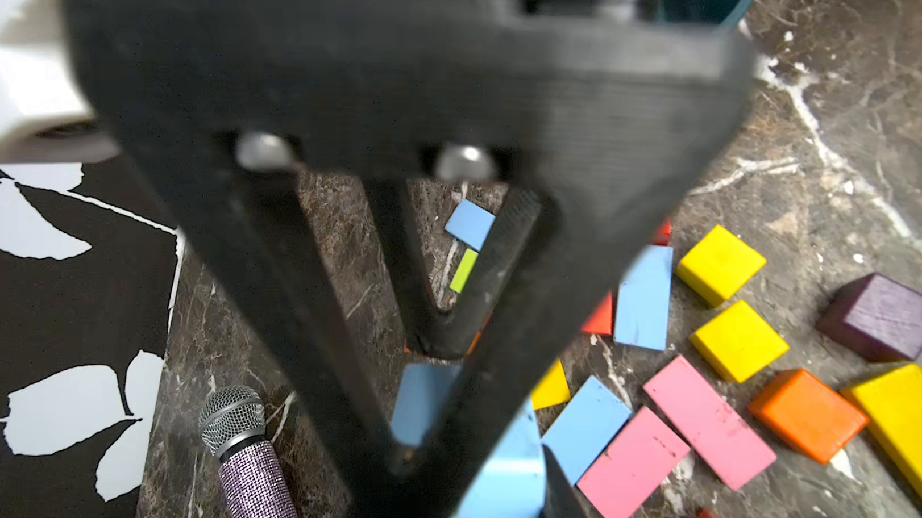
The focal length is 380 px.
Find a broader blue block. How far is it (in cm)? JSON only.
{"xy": [594, 416], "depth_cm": 22.9}
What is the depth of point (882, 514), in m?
0.183
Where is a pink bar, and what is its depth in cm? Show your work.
Location: (731, 447)
Opposite edges: (688, 441), (729, 405)
Span in pixels = √((729 - 688)² + (441 - 405)²) = 55 px
Physical span ≈ 2.8 cm
Distance = focal length · physical span / span in pixels = 380 · 2.8 / 55 = 19.3 cm
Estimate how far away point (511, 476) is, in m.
0.074
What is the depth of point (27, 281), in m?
0.361
